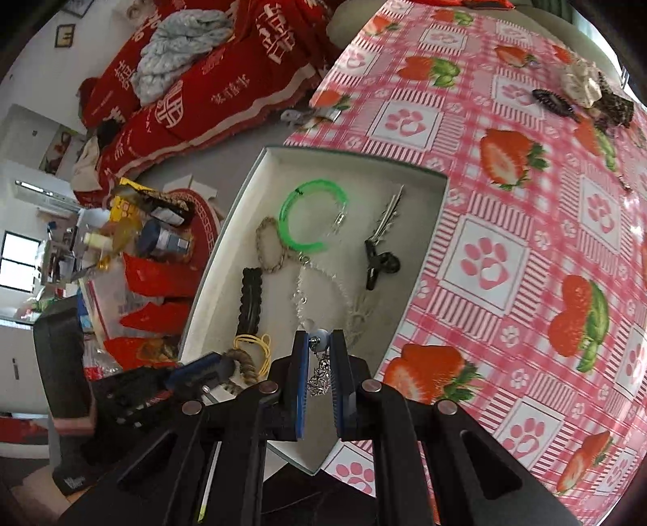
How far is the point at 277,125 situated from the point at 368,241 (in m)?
1.11

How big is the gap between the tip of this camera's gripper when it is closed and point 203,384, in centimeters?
10.4

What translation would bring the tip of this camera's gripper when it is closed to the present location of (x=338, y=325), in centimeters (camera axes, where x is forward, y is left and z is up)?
(9.1, -1.8, -0.8)

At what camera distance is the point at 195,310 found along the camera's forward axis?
0.868ft

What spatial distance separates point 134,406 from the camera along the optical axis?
0.14 meters

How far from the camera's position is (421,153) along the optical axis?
0.718 ft

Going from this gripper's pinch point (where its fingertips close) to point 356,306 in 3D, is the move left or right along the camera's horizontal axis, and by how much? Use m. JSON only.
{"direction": "right", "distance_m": 0.034}

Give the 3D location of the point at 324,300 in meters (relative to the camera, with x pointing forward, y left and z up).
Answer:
(0.230, -0.007, -0.022)

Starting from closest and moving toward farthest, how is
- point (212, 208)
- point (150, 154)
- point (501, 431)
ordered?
point (501, 431)
point (212, 208)
point (150, 154)

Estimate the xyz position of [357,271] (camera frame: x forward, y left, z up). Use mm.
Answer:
(221, -36, 4)

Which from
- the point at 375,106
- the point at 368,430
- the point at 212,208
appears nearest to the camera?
the point at 368,430

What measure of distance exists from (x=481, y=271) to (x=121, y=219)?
0.84 meters

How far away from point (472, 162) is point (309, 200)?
0.580 ft

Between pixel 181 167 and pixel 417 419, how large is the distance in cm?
175.3

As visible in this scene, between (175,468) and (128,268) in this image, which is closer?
(175,468)

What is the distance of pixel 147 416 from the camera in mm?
113

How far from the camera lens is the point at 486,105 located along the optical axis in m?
0.19

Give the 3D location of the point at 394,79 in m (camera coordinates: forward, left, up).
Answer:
(0.245, -0.103, 0.263)

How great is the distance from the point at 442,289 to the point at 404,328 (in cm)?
4.7

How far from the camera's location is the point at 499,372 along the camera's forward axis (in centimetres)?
15.9

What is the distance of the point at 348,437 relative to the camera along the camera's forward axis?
0.211 feet

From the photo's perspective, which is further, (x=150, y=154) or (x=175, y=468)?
(x=150, y=154)

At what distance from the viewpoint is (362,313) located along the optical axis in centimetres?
21.3

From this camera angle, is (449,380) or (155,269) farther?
(155,269)

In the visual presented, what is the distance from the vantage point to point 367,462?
19.1 cm

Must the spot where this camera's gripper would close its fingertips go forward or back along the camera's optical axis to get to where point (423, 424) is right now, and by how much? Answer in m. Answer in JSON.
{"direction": "back", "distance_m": 0.066}

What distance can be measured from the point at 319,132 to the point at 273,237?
0.491 ft
